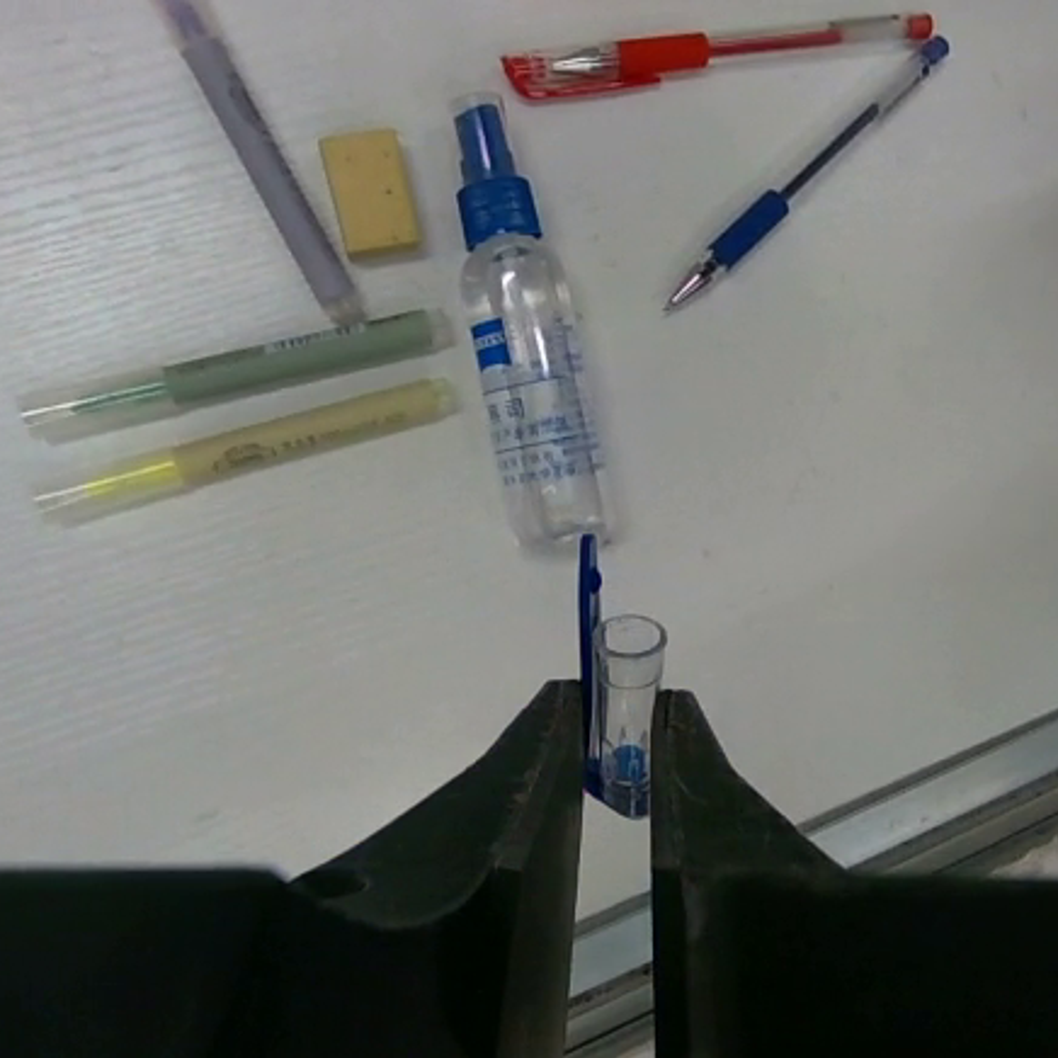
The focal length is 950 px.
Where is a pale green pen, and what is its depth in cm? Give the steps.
Pixel: (205, 382)
Opposite edges: (28, 421), (447, 329)
Apparent size = √((447 − 28)² + (421 − 329)²) = 429 px
Real size ≈ 12.0 cm
Distance from the camera = focal length × real size / apparent size = 950 × 12.0 / 429 = 26.6 cm
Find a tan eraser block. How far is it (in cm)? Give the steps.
Pixel: (365, 171)
Opposite edges: (356, 135), (386, 252)
Apparent size = √((386 − 356)² + (252 − 135)²) = 121 px
Real size ≈ 3.3 cm
Distance from the camera = focal length × real size / apparent size = 950 × 3.3 / 121 = 25.9 cm
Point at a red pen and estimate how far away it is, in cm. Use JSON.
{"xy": [607, 66], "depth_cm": 28.9}
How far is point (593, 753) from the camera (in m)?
0.146
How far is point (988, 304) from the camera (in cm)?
34.3
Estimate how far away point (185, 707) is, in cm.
28.2
